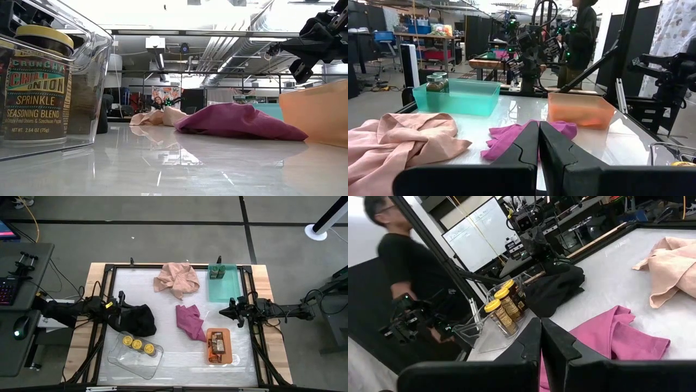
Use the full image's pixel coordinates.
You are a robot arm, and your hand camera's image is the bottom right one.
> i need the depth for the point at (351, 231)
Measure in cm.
201.0 cm
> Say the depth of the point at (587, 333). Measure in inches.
12.1 in
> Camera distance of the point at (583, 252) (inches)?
29.9 in
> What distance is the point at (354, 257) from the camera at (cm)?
194.5 cm
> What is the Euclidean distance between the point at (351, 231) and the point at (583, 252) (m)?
2.620 m
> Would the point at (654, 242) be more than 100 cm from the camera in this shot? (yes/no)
no
